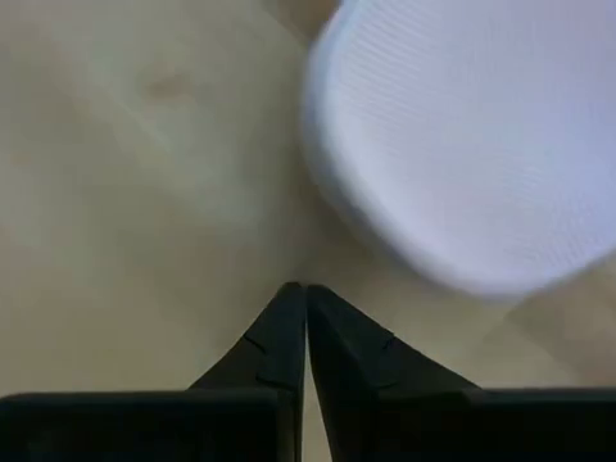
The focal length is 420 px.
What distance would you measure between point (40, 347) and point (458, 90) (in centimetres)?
12.0

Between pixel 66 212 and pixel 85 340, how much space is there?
3.3 cm

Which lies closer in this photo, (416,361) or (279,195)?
(416,361)

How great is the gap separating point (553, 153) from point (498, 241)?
0.079 ft

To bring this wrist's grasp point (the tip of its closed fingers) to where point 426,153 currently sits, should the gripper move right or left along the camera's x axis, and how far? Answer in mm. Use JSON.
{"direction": "right", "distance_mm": 25}

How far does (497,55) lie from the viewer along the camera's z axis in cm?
9.8

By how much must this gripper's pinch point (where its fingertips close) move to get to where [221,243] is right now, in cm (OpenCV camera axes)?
(-2.3, -1.6, -0.7)

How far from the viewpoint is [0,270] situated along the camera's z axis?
0.099m

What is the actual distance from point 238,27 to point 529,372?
114 mm

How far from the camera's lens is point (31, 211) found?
0.321 feet

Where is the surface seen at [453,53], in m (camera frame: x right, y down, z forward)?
(0.033, -0.040, 0.096)

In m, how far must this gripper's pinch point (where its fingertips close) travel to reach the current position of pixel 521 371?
0.056

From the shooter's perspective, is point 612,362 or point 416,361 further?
point 612,362

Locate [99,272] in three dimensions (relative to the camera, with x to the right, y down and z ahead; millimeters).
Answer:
(-52, 10, 101)

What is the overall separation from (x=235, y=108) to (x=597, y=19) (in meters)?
0.085

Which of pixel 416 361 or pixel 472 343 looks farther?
pixel 472 343

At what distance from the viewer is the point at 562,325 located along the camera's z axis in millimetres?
112

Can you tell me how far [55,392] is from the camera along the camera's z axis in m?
0.103

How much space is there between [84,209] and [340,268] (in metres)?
0.065

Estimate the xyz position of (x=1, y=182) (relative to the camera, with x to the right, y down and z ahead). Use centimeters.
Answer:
(-7.5, -1.2, 9.7)

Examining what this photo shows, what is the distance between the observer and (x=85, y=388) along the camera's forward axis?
4.07 inches

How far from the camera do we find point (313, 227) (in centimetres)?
10.4

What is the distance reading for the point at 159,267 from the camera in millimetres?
102

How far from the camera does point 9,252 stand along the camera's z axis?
9.8cm
